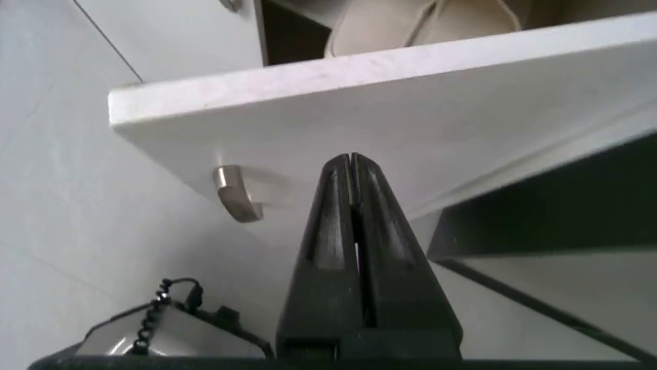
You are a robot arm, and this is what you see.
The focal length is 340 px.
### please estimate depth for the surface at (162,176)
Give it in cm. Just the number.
99.1

